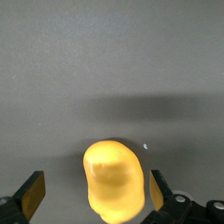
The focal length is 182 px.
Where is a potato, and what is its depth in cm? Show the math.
Location: (114, 182)
Edges: (88, 185), (144, 177)
Size in the image = √((144 − 88)² + (185 − 177)²) = 57 px
Actual size ≈ 5.9 cm
Distance = focal length × actual size / size in the image = 182 × 5.9 / 57 = 18.8 cm
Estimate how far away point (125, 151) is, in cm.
18.4
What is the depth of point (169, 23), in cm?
18.7
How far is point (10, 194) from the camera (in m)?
0.24
